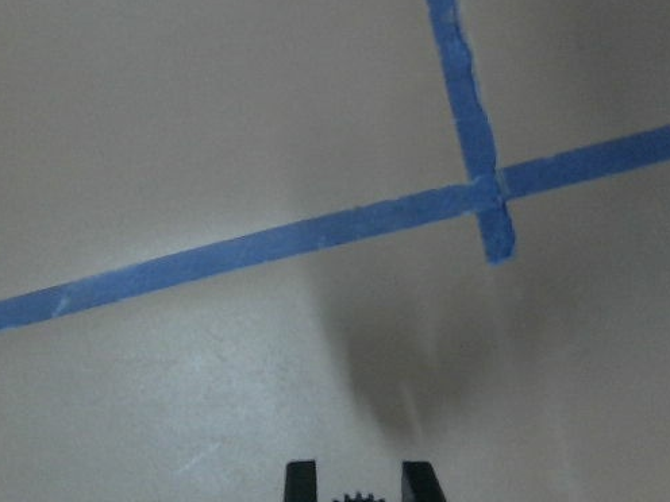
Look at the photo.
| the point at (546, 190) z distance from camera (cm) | 19 |
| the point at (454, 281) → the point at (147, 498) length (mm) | 123 |
